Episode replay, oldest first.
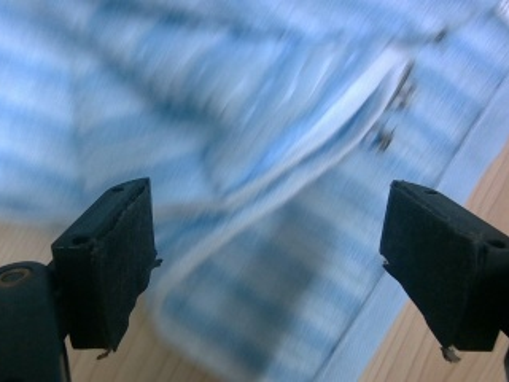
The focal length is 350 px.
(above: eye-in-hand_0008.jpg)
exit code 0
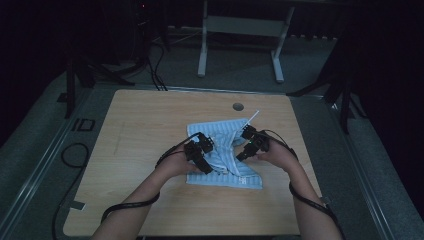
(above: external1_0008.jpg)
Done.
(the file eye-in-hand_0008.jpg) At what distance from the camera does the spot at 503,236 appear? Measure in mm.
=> Maybe 71 millimetres.
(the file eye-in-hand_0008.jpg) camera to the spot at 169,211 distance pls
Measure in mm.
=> I'd estimate 140 millimetres.
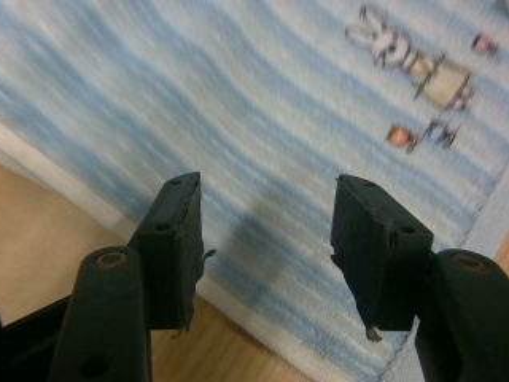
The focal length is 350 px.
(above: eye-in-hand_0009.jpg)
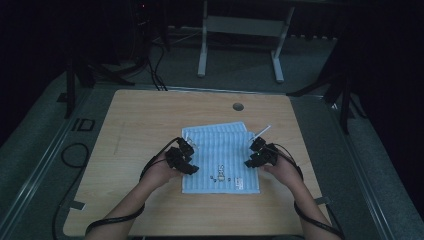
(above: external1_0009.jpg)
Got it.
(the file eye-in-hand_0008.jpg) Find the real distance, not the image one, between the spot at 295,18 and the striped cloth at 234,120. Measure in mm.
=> Looks like 50 millimetres.
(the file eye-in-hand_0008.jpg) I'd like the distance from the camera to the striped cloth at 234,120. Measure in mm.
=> Its depth is about 143 millimetres.
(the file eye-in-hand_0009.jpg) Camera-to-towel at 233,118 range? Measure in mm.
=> Somewhere near 144 millimetres.
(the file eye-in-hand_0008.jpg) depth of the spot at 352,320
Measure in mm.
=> I'd say 142 millimetres.
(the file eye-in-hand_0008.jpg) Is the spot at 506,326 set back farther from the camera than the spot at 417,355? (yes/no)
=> no
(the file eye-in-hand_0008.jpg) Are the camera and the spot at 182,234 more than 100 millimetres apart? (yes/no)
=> yes
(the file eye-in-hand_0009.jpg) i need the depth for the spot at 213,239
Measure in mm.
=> Around 135 millimetres.
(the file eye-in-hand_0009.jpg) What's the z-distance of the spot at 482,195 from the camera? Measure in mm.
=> 150 millimetres from the camera.
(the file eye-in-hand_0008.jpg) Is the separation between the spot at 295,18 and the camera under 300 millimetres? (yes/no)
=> yes
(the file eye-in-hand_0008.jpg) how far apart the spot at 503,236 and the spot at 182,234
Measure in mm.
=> Around 106 millimetres, point to point.
